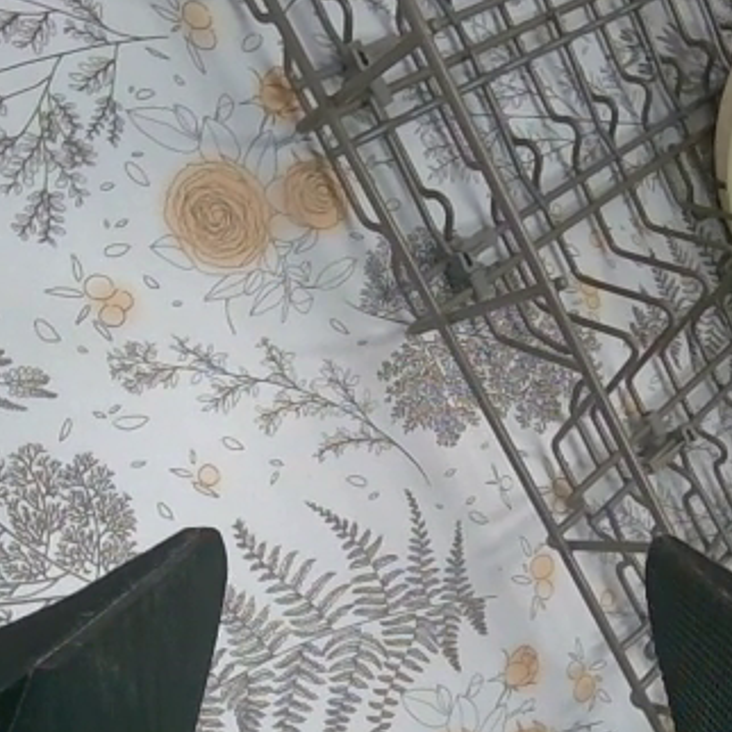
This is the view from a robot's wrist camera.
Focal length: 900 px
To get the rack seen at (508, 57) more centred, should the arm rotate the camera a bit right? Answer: yes
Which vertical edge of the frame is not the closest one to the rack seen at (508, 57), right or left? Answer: left
